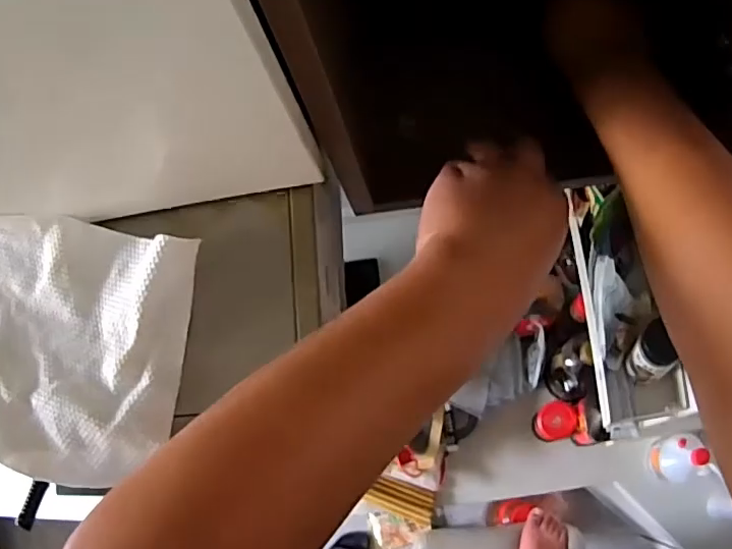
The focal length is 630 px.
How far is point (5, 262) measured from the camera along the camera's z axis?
404mm

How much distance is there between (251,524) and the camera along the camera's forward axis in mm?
248

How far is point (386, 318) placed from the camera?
311 mm

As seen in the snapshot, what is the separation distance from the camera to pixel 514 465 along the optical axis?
106.9cm

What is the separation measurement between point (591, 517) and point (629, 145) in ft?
4.756

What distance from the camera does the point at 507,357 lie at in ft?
3.451

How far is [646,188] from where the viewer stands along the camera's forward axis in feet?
1.128

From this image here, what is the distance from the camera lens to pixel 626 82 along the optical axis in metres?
0.394

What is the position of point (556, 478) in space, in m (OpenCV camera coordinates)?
(0.361, 0.392, 1.115)

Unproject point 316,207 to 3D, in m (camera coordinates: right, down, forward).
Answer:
(-0.032, -0.043, 0.405)

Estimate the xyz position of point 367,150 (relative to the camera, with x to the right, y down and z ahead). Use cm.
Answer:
(0.0, -9.7, 48.4)

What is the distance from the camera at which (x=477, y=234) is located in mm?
343

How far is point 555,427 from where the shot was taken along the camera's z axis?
961 mm
